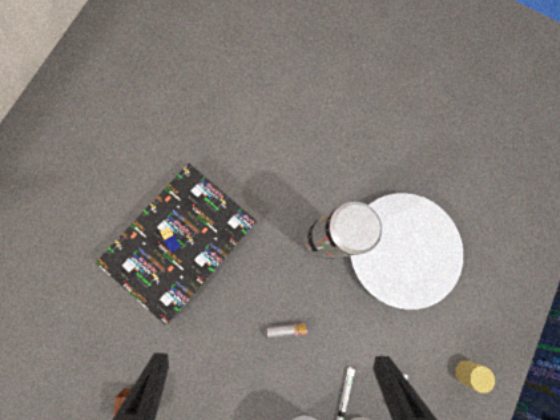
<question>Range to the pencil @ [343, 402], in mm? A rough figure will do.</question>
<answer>440 mm.</answer>
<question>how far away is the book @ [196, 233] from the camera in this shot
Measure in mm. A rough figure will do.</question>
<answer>437 mm.</answer>
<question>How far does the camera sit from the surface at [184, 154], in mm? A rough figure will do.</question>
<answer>475 mm.</answer>
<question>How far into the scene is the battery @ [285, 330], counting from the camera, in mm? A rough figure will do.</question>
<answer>440 mm.</answer>
